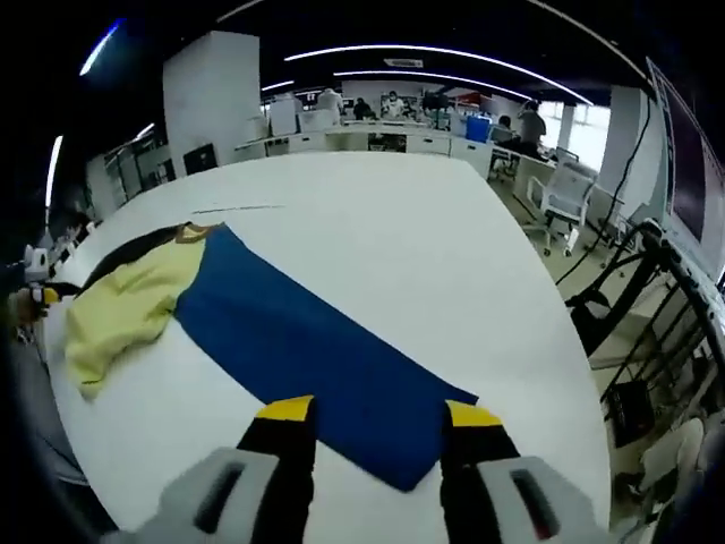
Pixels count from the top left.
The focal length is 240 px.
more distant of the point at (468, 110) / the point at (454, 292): The point at (468, 110).
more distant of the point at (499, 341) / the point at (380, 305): The point at (380, 305).
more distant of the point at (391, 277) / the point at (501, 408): The point at (391, 277).
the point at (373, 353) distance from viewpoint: 18.9 cm.
